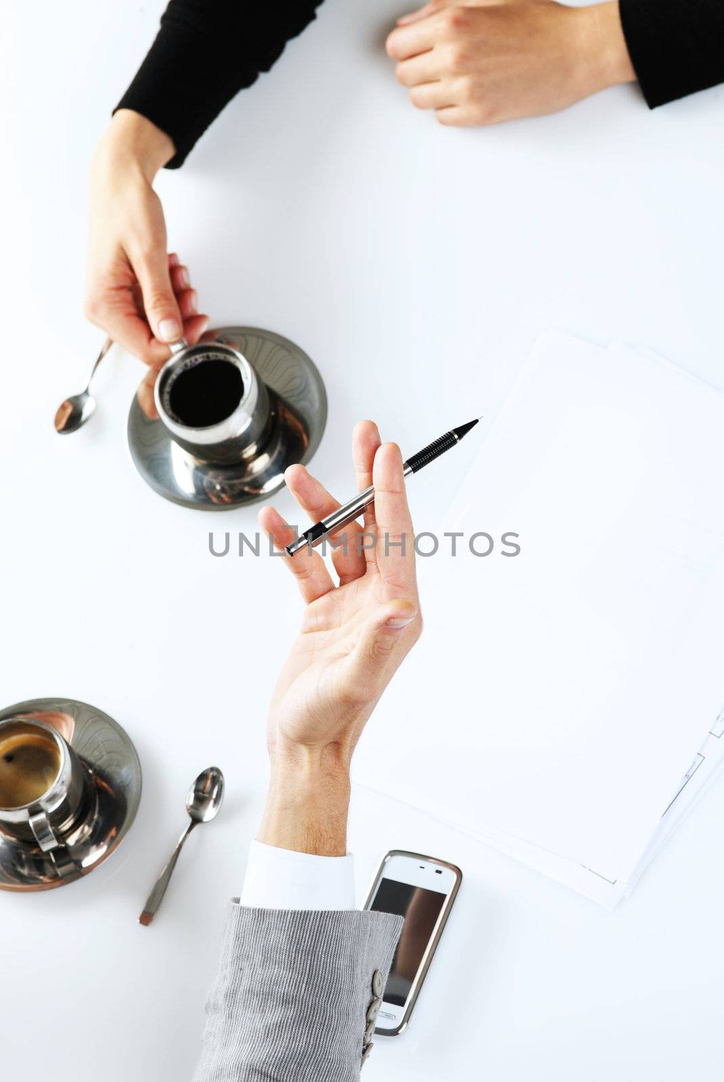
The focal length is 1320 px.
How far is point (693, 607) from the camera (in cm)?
81.7
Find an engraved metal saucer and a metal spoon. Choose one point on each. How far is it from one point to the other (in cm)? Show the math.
Engraved metal saucer: at (273, 461), depth ≈ 86.4 cm
Metal spoon: at (198, 813), depth ≈ 79.6 cm
Offset in the image plane ≈ 22.0 cm
Depth offset = 86.4 - 79.6 = 6.8 cm
Total distance = sqrt(offset in the image plane^2 + depth offset^2) = sqrt(22.0^2 + 6.8^2) = 23.0 cm
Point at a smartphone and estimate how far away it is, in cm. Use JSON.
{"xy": [419, 930], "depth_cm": 77.6}
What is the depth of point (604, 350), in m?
0.877
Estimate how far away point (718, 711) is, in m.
0.798
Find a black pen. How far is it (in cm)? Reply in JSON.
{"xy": [369, 494], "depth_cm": 77.3}
